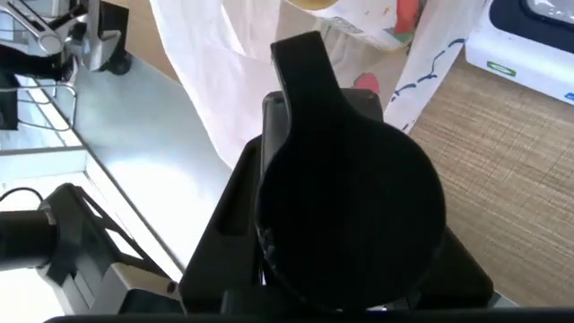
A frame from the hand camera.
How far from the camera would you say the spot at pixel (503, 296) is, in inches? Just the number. 8.4
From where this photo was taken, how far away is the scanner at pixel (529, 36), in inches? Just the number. 5.8
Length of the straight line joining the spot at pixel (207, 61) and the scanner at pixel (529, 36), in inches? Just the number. 6.9
